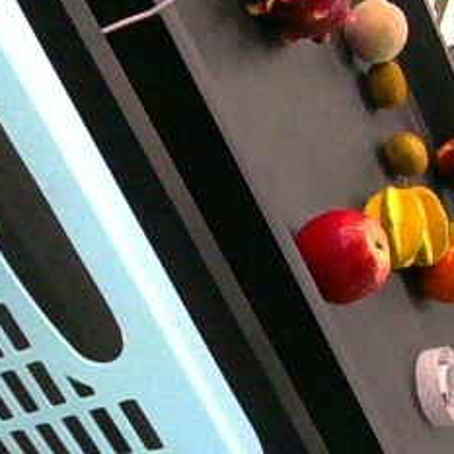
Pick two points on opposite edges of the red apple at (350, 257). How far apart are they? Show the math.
Real span ≈ 9.0 cm
Edges: (328, 213), (368, 293)
Span in pixels = sqrt((368 - 328)^2 + (293 - 213)^2) = 89 px
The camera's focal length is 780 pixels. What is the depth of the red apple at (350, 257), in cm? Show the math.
Distance from the camera = focal length * real span / span in pixels = 780 * 9.0 / 89 = 78.9 cm
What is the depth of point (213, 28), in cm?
79.3
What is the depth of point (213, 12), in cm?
80.0
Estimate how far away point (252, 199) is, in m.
0.624
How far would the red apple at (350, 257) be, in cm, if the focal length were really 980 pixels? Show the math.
Distance from the camera = focal length * real span / span in pixels = 980 * 9.0 / 89 = 99.1 cm
